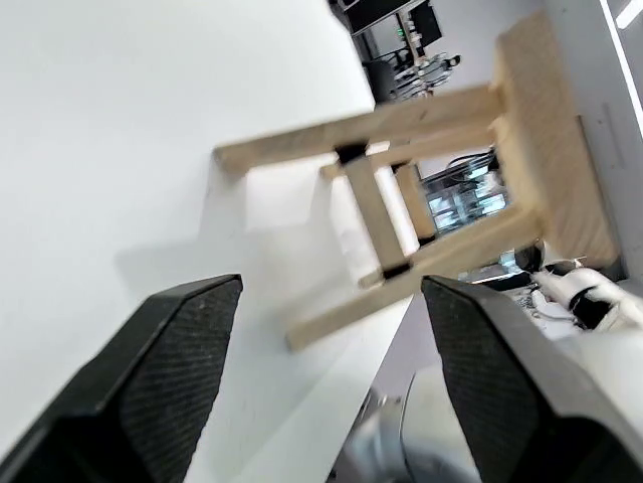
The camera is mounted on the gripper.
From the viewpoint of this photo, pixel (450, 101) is 0.198 meters away.
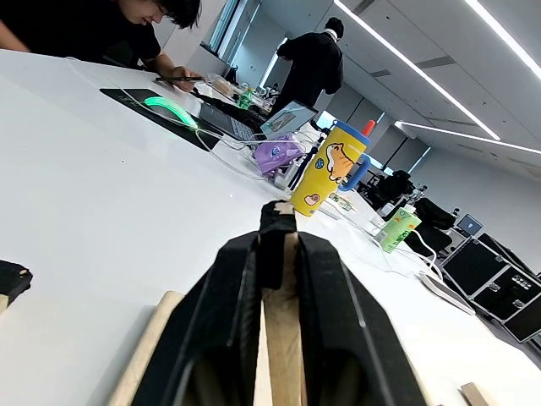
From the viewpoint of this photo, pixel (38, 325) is 0.138 meters away.
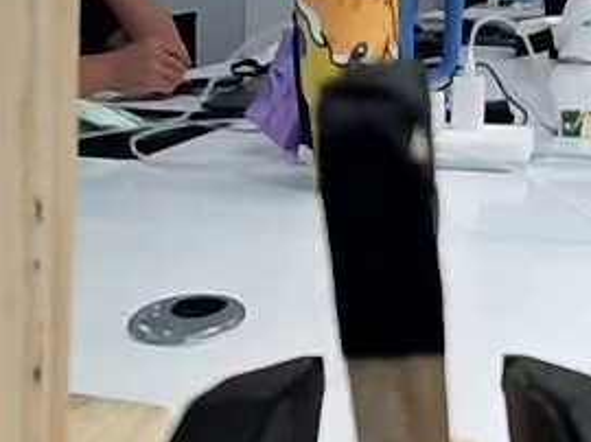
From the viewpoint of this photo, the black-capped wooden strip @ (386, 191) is 0.062 meters away.
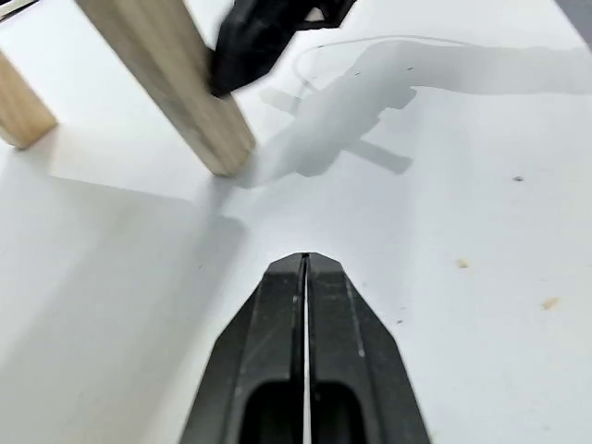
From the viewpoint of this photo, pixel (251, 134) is 0.178 meters away.
